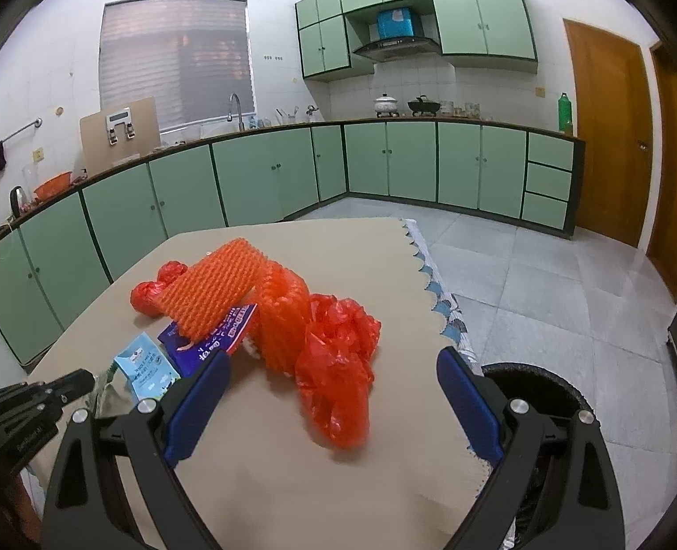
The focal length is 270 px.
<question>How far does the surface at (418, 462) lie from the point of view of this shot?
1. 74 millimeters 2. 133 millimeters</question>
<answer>2</answer>
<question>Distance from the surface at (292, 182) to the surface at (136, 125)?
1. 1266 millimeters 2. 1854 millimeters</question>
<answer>1</answer>
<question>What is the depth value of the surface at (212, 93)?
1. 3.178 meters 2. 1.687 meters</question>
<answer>2</answer>
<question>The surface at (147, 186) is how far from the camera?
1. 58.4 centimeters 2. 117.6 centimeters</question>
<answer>2</answer>
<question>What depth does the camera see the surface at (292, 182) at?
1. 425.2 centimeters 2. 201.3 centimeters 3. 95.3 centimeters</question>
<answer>2</answer>
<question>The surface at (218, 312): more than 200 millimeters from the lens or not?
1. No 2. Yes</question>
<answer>2</answer>
